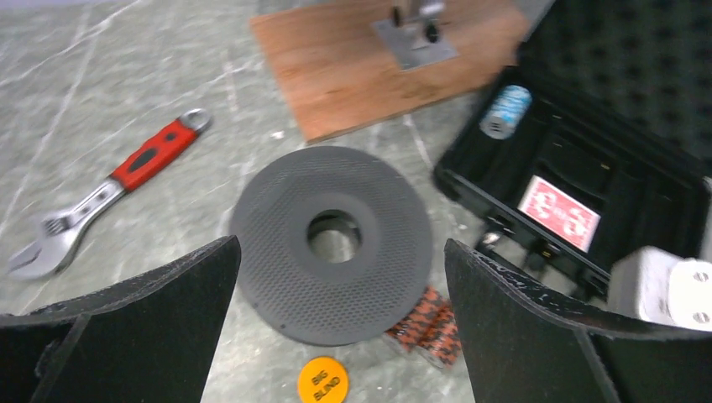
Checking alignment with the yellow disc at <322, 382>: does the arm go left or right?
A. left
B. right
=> A.
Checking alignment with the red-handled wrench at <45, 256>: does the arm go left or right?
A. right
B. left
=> B.
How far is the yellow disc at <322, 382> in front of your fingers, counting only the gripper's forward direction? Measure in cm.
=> 0.6 cm
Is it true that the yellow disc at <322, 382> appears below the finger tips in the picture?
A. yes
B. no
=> A.
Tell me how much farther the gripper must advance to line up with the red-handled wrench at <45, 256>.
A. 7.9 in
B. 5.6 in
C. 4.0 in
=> C.
